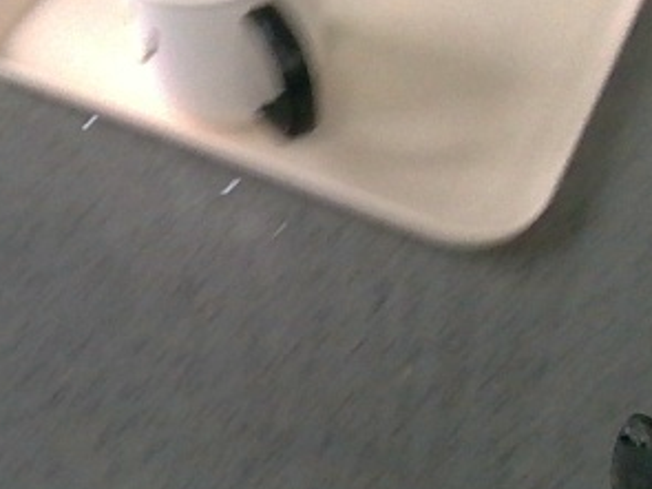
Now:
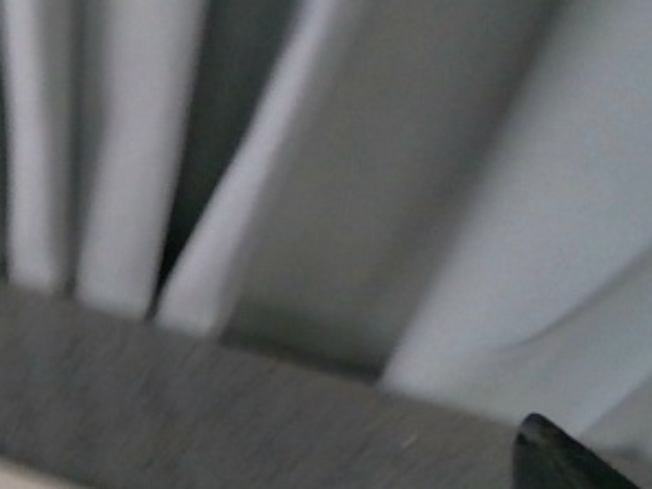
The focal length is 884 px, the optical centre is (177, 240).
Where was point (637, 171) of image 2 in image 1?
out of view
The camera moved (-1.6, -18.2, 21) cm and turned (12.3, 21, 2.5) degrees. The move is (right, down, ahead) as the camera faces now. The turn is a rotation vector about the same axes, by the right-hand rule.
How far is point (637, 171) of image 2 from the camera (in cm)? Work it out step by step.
Match in image 1: out of view, so can't triangulate
Depth ≈ 25.5 cm
